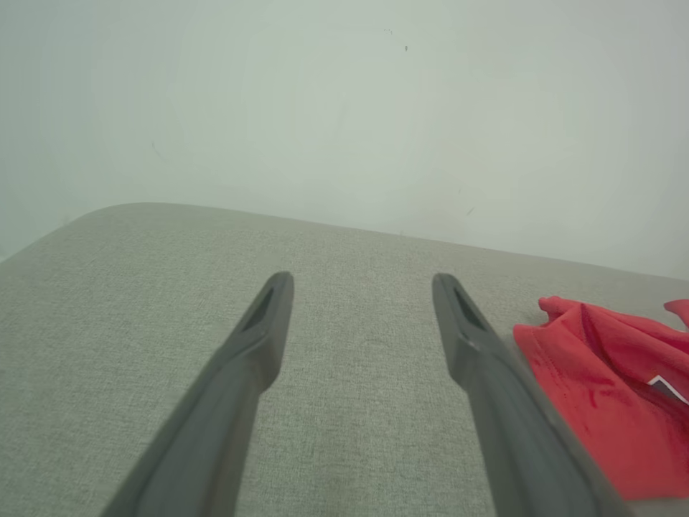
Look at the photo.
Which has more distance from the camera: the garment @ (644,394) or the spot at pixel (531,74)?
the spot at pixel (531,74)
Is it the spot at pixel (456,54) or the spot at pixel (60,456) that's closer to the camera?
the spot at pixel (60,456)
what's the real distance the spot at pixel (674,26) to the garment @ (644,394)
[cm]
63.3 cm
Distance of the spot at pixel (584,106) from the lens (cm)?
58.4 cm
How much is the distance from the spot at pixel (584,106) to the spot at pixel (179,201) (cm)?
74.3 cm
the spot at pixel (179,201) further than 200 cm from cam
Answer yes or no.
no
